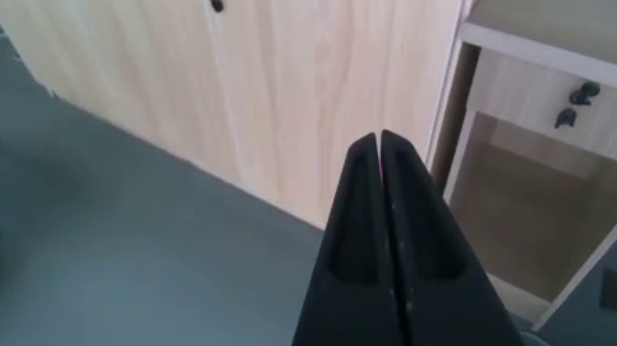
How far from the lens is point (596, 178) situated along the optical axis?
963mm

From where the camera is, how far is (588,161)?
1.033 meters

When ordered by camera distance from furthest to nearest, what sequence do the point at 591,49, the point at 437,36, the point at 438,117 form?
the point at 438,117
the point at 437,36
the point at 591,49

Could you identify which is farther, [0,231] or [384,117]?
[0,231]

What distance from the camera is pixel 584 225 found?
0.871 meters

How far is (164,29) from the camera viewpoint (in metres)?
0.884

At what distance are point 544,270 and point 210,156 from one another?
79.6cm

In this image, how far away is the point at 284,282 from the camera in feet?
3.438

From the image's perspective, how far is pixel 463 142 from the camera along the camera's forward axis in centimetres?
72.7

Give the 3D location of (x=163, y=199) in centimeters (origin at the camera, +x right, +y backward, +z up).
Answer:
(-36.5, -119.5, -6.7)

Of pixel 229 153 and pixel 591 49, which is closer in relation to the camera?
pixel 591 49

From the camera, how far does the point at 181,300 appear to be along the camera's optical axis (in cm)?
103.4

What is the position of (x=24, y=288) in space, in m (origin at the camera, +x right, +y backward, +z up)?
(-0.639, -1.077, -0.260)

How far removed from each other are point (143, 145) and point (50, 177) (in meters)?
0.248

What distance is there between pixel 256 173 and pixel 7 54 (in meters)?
1.091

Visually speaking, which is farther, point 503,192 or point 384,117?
point 503,192

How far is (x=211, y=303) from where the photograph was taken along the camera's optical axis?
102.5 centimetres

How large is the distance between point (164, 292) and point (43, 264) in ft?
1.010

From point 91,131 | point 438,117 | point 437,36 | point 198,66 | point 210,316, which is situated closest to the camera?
point 437,36

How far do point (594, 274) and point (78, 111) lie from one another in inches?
57.88

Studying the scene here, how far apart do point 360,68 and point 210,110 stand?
0.407 m

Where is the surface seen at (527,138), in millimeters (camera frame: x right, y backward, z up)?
(535, -1081, 85)

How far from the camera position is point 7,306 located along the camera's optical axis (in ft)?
3.462
